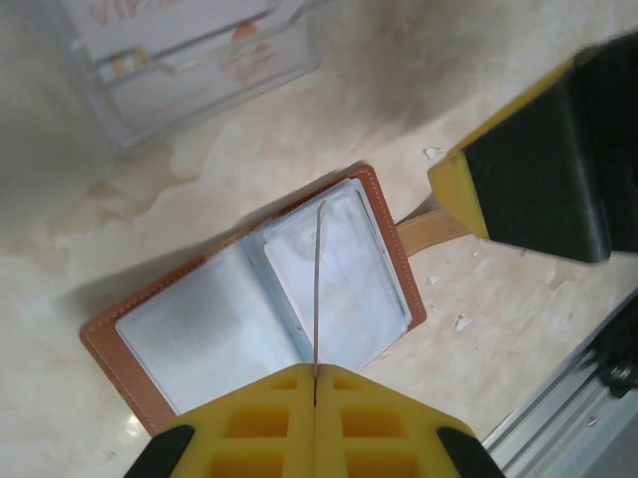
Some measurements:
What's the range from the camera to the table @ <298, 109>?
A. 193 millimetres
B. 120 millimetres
A.
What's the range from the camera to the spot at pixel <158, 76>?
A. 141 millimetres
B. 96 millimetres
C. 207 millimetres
A.
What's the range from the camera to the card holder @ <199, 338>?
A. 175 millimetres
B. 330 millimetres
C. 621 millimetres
A.
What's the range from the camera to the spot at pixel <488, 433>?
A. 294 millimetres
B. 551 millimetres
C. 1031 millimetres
A.
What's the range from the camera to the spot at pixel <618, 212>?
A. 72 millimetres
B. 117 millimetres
B.
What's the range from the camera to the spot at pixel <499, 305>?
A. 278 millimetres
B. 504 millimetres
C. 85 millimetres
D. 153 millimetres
A.
